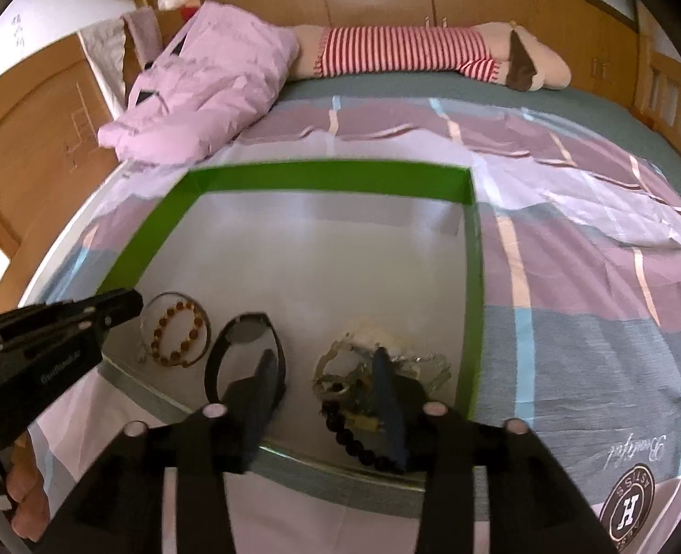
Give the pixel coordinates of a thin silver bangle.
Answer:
[174,328]

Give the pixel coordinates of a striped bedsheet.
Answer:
[582, 271]

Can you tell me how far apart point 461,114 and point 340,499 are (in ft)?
1.758

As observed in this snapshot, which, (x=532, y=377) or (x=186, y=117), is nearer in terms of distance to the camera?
(x=532, y=377)

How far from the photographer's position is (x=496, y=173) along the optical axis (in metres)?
0.261

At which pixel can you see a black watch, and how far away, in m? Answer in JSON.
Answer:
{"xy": [245, 348], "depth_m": 0.199}

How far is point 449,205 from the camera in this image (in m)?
0.213

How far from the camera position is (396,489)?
0.129 metres

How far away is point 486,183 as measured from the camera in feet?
0.884

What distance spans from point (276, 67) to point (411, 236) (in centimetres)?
56.7

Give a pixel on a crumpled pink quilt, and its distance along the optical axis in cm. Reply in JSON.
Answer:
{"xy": [211, 86], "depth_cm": 42.6}

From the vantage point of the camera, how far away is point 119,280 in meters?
0.191

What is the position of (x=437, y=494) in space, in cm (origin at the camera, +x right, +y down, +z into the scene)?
(2.1, 4.5, 4.4)

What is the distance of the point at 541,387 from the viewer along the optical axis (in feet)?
0.483

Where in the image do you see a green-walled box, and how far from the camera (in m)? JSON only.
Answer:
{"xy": [156, 242], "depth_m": 0.229}

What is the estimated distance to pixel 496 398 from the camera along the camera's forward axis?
0.152 m

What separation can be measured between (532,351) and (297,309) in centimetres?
18.1

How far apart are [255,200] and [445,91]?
1.714 feet

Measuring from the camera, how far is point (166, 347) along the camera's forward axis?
0.684 ft

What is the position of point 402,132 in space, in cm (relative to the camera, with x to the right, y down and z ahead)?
(8.9, -20.4, 35.7)

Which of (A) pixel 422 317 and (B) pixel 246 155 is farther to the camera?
(B) pixel 246 155
